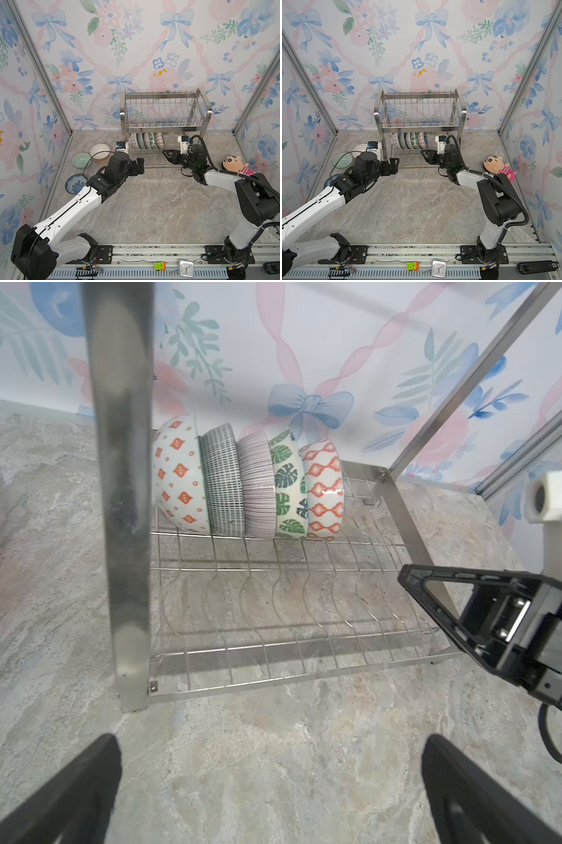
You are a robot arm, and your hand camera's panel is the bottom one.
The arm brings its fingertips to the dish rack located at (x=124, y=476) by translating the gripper 6 centimeters left, 6 centimeters up and 7 centimeters forward.
